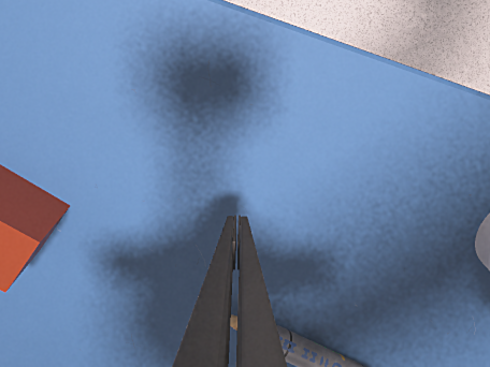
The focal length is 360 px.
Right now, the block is 107 millimetres from the gripper tips.
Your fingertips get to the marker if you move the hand 42 millimetres right, 111 millimetres down and 29 millimetres forward.
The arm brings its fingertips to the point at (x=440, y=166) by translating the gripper 107 millimetres right, 11 millimetres up and 42 millimetres forward.
